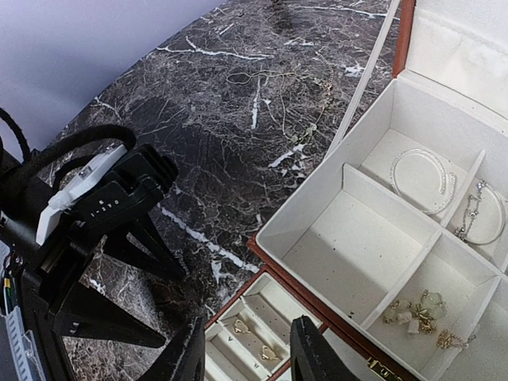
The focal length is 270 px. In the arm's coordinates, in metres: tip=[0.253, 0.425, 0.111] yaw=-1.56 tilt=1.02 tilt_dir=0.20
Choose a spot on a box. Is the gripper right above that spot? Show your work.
Box: at (355, 246)
Where the gripper would land: (284, 333)
Offset right in the picture ≈ 0.054 m
Offset up in the picture ≈ 0.058 m
Picture right, in the arm's axes = (cos(yaw), sin(yaw)) = (cos(-1.56), sin(-1.56)) = (0.011, -1.000)
Picture up, in the arm's axes = (-sin(yaw), cos(yaw)) = (1.000, 0.011)
Move = offset right · picture right + offset up · picture up = 0.054 · (0.011, -1.000) + 0.058 · (1.000, 0.011) = (0.059, -0.053) m
Target = tip + move = (0.253, 0.425) + (0.059, -0.053) = (0.312, 0.372) m
Length of the move = √(0.059² + (-0.053)²) = 0.079 m
Lined up (within 0.02 m)? 0.079 ≥ 0.02, so no
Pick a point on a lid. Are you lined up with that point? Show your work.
Lid: at (459, 36)
Where the gripper would land: (284, 333)
Offset right in the picture ≈ 0.161 m
Offset up in the picture ≈ 0.158 m
Picture right, in the arm's axes = (cos(yaw), sin(yaw)) = (cos(-1.56), sin(-1.56)) = (0.011, -1.000)
Picture up, in the arm's axes = (-sin(yaw), cos(yaw)) = (1.000, 0.011)
Move = offset right · picture right + offset up · picture up = 0.161 · (0.011, -1.000) + 0.158 · (1.000, 0.011) = (0.160, -0.159) m
Target = tip + move = (0.253, 0.425) + (0.160, -0.159) = (0.413, 0.266) m
Length of the move = √(0.160² + (-0.159)²) = 0.226 m
Lined up (within 0.02 m)? 0.226 ≥ 0.02, so no
